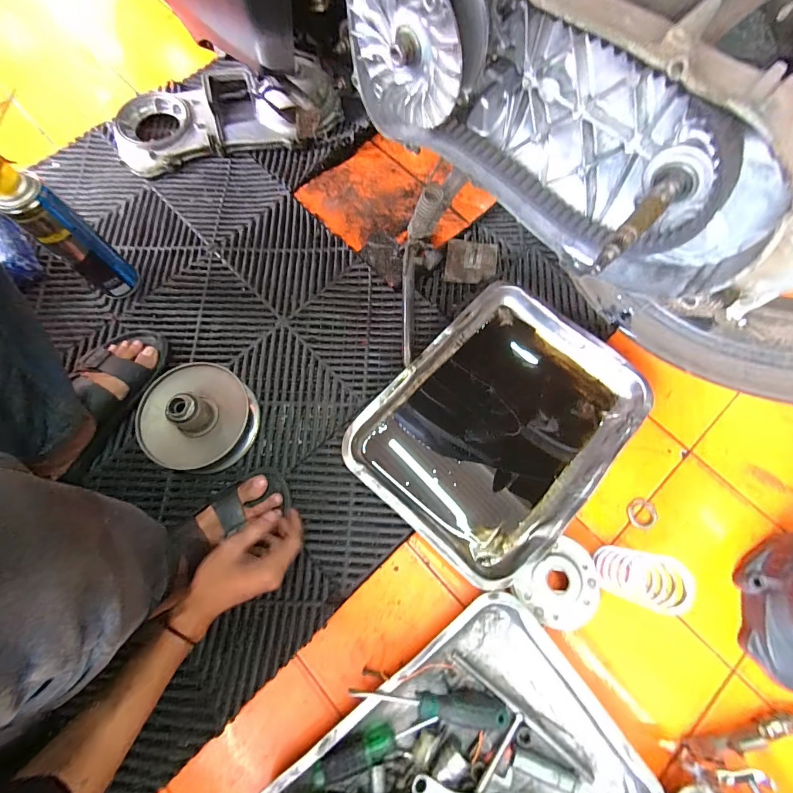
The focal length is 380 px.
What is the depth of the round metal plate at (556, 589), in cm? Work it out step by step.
Edges: (534, 615), (593, 560)
Actual size: about 10.4 cm
Size in the image = sqrt((593 - 534)^2 + (615 - 560)^2) = 81 px
Distance from the camera = focal length * actual size / size in the image = 380 * 10.4 / 81 = 48.8 cm
